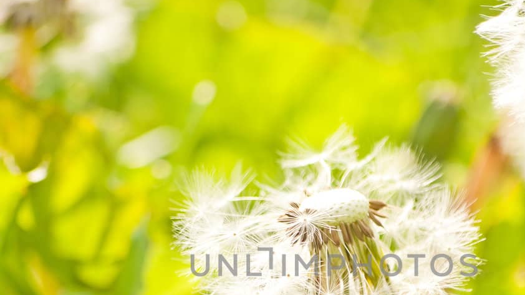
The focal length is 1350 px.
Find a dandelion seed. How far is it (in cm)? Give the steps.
Pixel: (330, 243)
Edges: (184, 249), (474, 237)
Apparent size = sqrt((474 - 184)^2 + (249 - 237)^2) = 290 px
Physical size: about 4.3 cm
Depth = focal length * physical size / apparent size = 1350 * 4.3 / 290 = 20.0 cm
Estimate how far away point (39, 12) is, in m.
0.320
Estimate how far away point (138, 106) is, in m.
0.401
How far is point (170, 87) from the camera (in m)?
0.390
